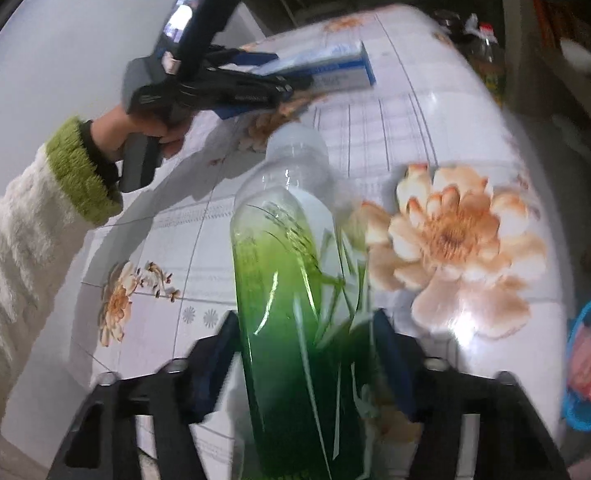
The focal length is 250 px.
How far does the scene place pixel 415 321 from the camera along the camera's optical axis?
0.117m

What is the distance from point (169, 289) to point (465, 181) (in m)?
0.252

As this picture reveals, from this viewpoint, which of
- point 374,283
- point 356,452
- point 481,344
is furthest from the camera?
point 374,283

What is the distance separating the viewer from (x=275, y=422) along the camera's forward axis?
0.071m

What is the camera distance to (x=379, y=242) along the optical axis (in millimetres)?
146

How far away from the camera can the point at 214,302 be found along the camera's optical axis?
18.0 centimetres

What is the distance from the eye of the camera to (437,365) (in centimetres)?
6.7

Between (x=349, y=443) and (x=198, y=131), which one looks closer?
(x=349, y=443)

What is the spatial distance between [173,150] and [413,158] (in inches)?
8.53

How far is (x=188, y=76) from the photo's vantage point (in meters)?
0.148

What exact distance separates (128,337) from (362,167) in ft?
0.899

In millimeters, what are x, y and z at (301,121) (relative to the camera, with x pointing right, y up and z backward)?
(5, 118, -233)

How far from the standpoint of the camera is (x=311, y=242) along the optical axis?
93 millimetres

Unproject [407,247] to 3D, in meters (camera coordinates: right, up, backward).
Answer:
(0.065, -0.004, -0.137)

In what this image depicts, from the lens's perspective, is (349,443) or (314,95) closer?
(349,443)

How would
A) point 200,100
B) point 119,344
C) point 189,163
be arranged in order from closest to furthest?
1. point 200,100
2. point 119,344
3. point 189,163

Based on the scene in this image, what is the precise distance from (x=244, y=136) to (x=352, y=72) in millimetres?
134

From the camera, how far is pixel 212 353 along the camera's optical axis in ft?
0.271

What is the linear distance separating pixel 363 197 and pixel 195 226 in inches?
6.06

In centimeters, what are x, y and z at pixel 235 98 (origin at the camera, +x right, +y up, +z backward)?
(-4.8, 11.0, -17.1)

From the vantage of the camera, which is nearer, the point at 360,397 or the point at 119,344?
the point at 360,397

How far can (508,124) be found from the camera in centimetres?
14.1

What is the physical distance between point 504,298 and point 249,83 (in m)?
0.232
